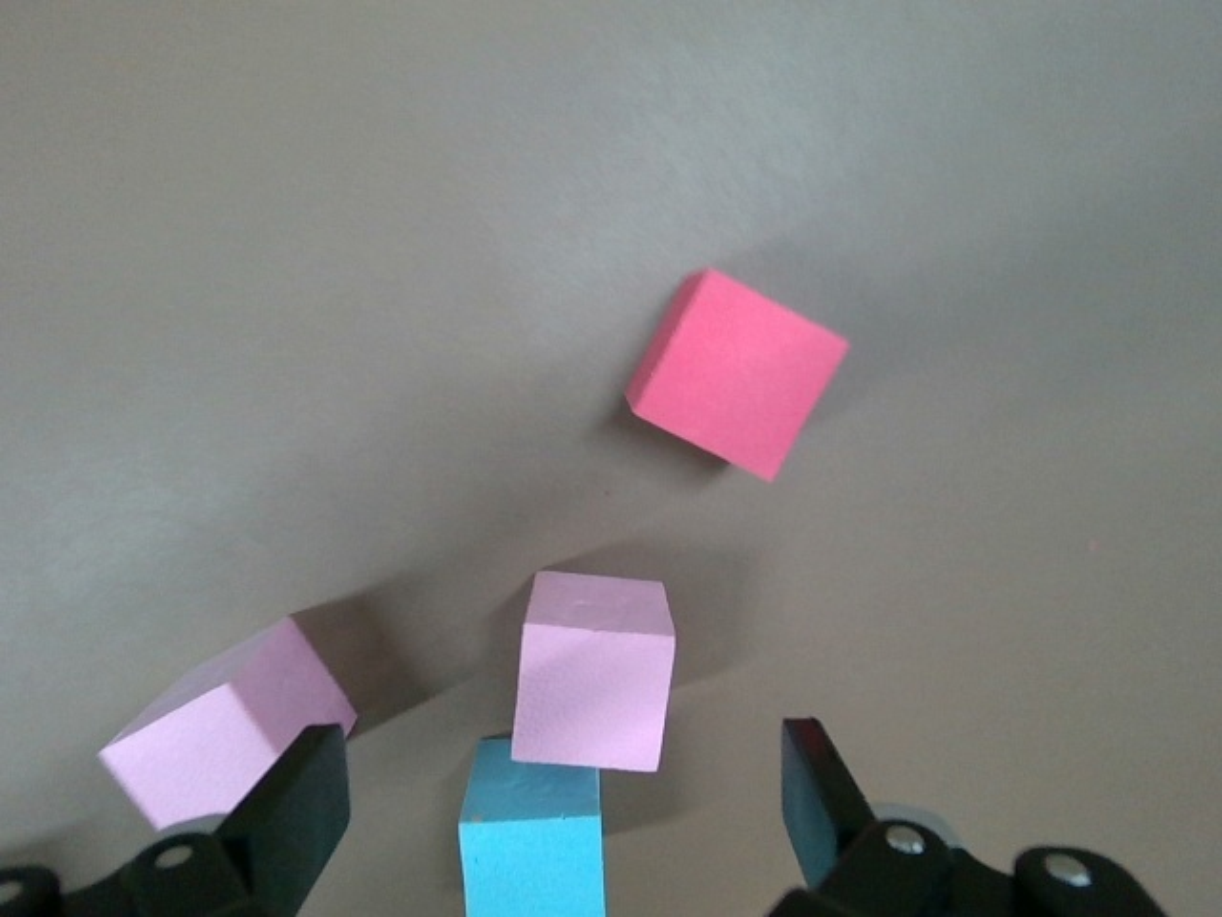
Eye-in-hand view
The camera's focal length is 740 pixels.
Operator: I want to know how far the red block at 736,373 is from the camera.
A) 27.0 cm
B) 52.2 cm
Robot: A
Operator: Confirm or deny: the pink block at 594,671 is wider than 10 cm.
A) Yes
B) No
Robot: B
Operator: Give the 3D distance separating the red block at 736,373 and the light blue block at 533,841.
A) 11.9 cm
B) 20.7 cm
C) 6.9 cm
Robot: B
